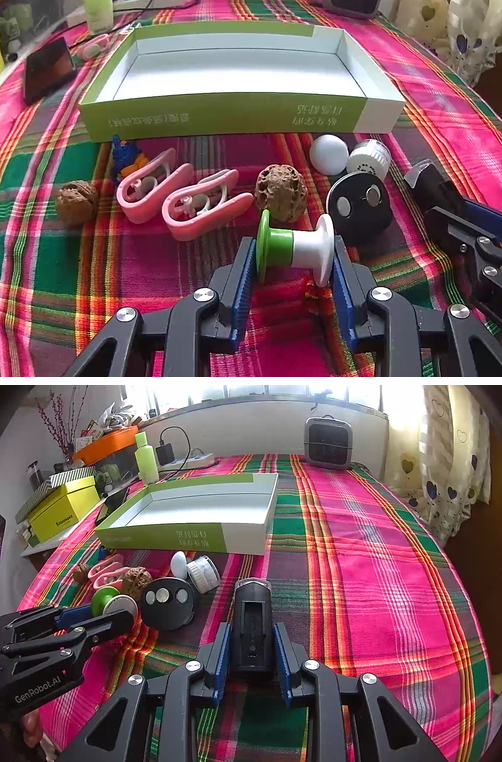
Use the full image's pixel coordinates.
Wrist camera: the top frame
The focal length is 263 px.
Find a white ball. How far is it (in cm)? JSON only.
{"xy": [328, 154], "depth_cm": 15.9}
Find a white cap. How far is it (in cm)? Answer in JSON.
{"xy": [370, 156], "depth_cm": 15.2}
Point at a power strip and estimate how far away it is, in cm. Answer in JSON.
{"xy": [150, 0], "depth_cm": 32.9}
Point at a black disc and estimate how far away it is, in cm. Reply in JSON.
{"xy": [360, 205], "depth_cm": 13.8}
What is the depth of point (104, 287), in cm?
10.1
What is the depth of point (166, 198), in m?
0.122
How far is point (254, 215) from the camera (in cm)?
14.4
